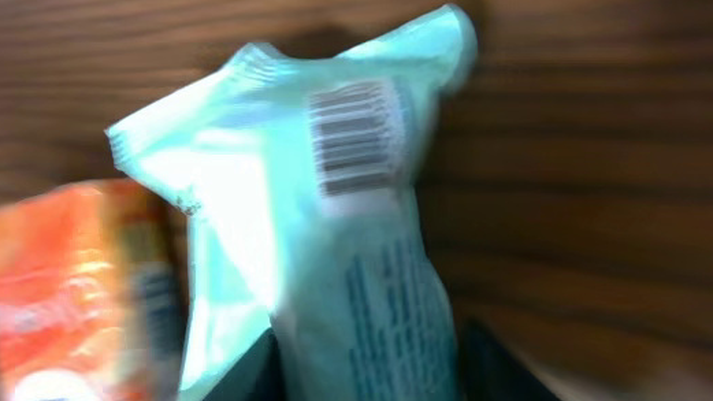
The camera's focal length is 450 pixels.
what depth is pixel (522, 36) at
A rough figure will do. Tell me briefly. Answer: In camera coordinates, pixel (522, 36) has a depth of 10 centimeters.
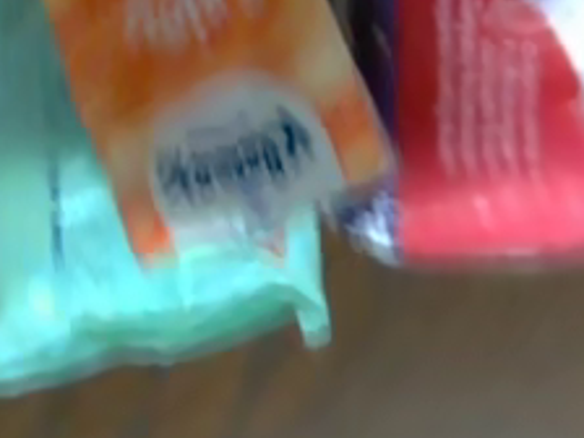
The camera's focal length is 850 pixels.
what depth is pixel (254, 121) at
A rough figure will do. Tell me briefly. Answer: In camera coordinates, pixel (254, 121) has a depth of 15 centimeters.
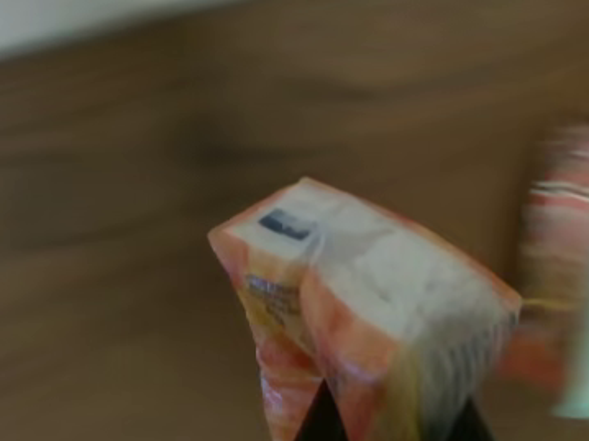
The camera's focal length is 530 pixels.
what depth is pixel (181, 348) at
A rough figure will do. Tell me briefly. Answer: In camera coordinates, pixel (181, 348) has a depth of 25 centimeters.
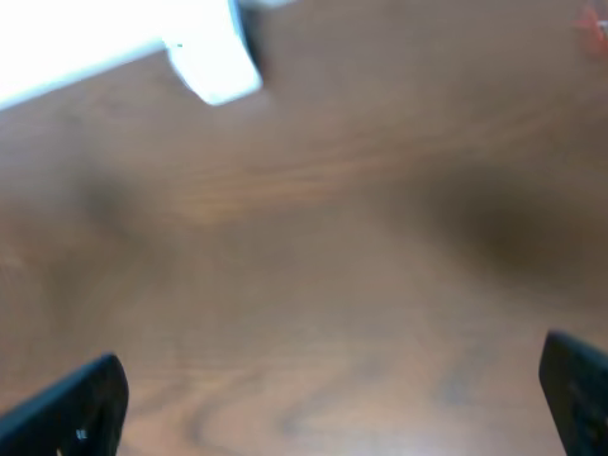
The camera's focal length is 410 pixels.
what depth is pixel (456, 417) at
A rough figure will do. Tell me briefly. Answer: In camera coordinates, pixel (456, 417) has a depth of 31 centimeters.
